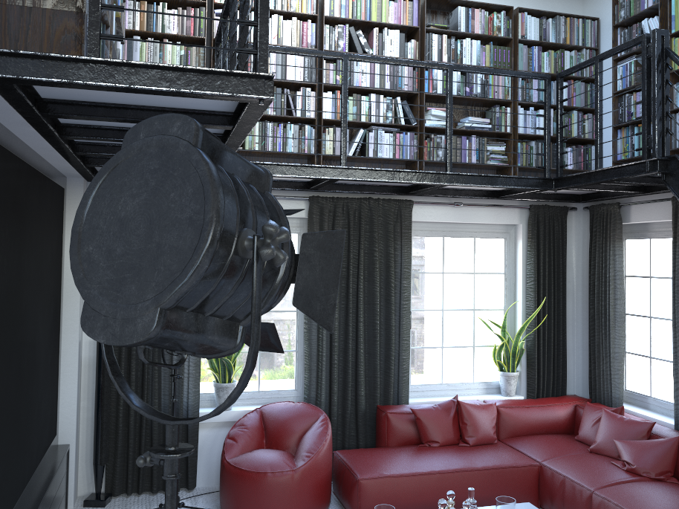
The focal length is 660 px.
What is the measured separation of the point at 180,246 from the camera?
0.99 meters

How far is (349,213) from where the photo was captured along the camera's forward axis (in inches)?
221

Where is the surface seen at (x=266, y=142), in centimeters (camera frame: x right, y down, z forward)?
(-59, -90, 527)

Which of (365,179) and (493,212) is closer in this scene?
(365,179)

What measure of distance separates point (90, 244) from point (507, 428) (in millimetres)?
5154

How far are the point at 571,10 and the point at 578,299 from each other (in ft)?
9.23

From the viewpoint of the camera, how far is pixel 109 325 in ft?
3.34

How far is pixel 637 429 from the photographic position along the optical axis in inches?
194

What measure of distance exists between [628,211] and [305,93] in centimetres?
298

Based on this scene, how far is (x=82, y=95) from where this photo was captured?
2663mm

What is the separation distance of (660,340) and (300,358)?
3.05 metres

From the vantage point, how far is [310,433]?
4.93 m

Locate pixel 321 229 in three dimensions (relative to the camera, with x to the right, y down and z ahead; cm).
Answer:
(-15, -21, 555)

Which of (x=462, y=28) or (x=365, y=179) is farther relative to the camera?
(x=462, y=28)

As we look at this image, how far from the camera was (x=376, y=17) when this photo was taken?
5512 mm

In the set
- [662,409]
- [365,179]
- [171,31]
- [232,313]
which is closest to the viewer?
[232,313]

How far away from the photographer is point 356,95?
18.0 feet

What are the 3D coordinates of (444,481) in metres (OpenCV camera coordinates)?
(0.76, 1.63, 4.78)

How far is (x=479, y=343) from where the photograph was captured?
20.4 feet

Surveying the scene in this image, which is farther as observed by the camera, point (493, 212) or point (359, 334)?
point (493, 212)

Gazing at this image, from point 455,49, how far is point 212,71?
3.90 metres

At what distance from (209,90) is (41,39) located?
58 centimetres

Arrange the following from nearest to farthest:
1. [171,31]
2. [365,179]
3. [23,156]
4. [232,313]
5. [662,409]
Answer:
[232,313], [23,156], [365,179], [171,31], [662,409]
